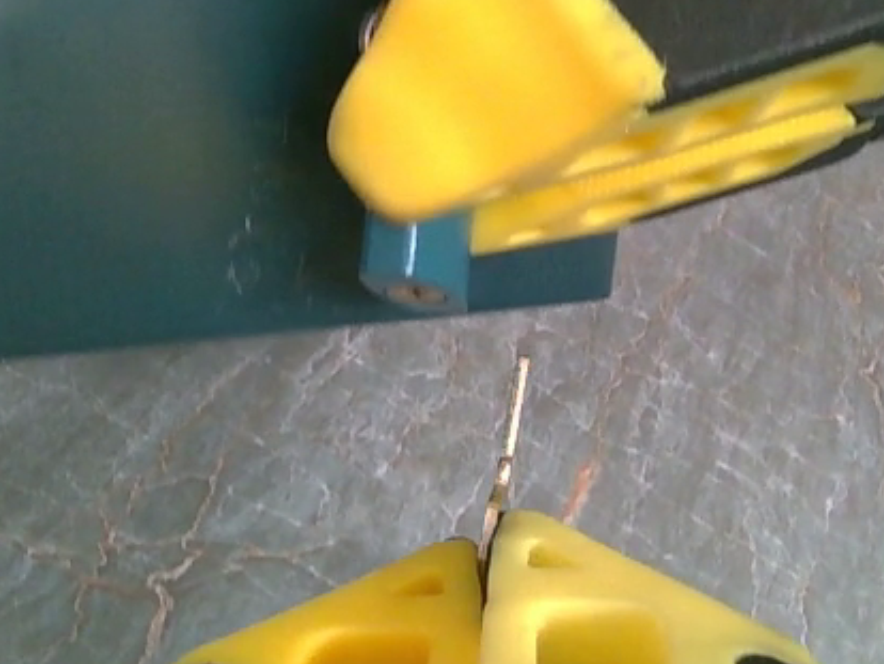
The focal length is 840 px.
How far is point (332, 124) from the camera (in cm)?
9.8
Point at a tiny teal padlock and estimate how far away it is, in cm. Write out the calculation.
Pixel: (411, 259)
Edge pixels: (361, 263), (470, 263)
Size in the image = 470 - 361 = 109 px
Physical size ≈ 1.4 cm
Depth = focal length × physical size / size in the image = 840 × 1.4 / 109 = 10.8 cm
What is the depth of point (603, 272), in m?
0.180
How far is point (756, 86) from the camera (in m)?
0.090
